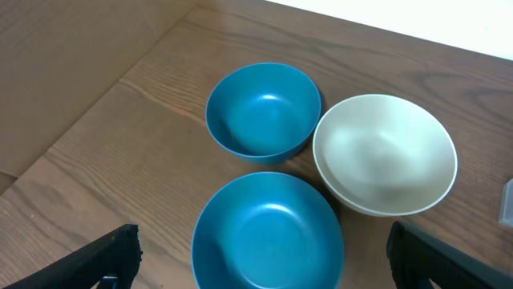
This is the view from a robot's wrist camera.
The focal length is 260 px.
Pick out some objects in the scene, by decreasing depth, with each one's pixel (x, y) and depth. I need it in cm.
1. blue bowl: [264, 113]; 45.0 cm
2. white bowl: [380, 155]; 38.5 cm
3. blue bowl: [264, 229]; 34.8 cm

